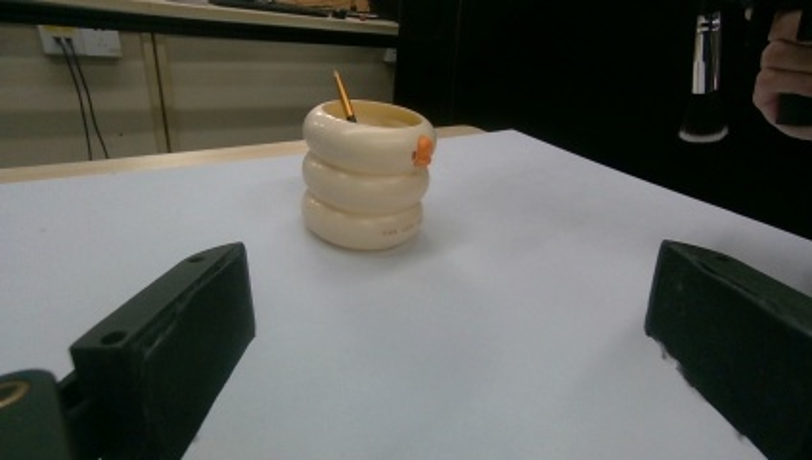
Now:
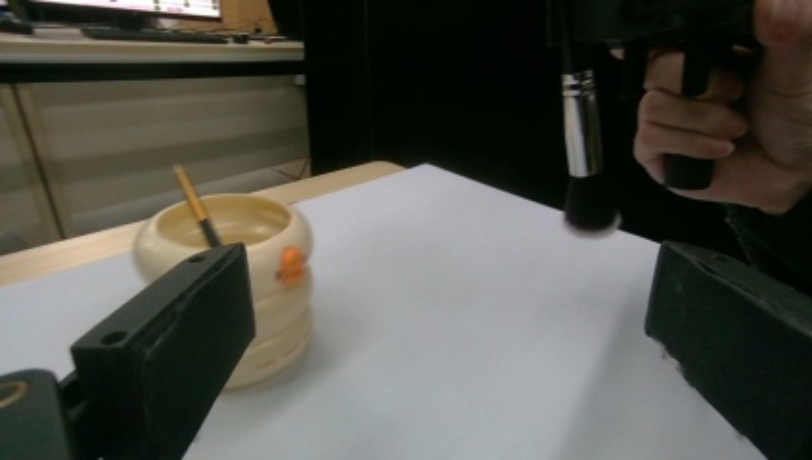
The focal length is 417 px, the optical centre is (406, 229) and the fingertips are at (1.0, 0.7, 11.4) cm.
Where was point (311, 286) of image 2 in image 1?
[427, 182]
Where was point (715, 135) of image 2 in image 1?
out of view
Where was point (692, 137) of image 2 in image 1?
[804, 77]
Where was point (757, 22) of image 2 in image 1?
out of view
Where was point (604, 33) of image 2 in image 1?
out of view
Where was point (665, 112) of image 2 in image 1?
[783, 58]
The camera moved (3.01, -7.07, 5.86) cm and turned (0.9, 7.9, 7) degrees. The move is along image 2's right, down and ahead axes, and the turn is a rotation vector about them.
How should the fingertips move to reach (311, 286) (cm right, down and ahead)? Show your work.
Same point in image 1: (427, 182)
Lens distortion: small
Without the rotation = (427, 182) rotated by (-0.9, -7.9, -7) degrees = (364, 190)
Disparity in y = 190 - 286 = -96 px
Pixels from centre = 190 - 229 = -39 px
Depth = (focal length * move down - pixels from centre * move ahead) / disparity = (417 * (-7.07) - (-39) * 5.86) / (-96) = (-2948.19 - (-228.54)) / (-96) = -2719.65 / (-96) = 28.3 cm
Right of the camera = (x - centre x) * depth / focal length = (311 - 406) * 28.3 / 417 = -6.4 cm
Down from the camera = (y - centre y) * depth / focal length = (286 - 229) * 28.3 / 417 = 3.9 cm
From the fingertips = (right, down, depth) - fingertips = (-6.4, 3.9, 28.3) - (1.0, 0.7, 11.4) = (-7.4, 3.2, 16.9) cm
Between the fingers? no
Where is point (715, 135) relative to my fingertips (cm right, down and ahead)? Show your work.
Same point in image 1: out of view, so can't triangulate
Estimated depth ≈ 21.4 cm
Right of the camera ≈ 16.0 cm
Down from the camera ≈ -4.9 cm
From the fingertips = (right, down, depth) - fingertips = (16.0, -4.9, 21.4) - (1.0, 0.7, 11.4) = (15.0, -5.6, 10.0) cm
Between the fingers? no
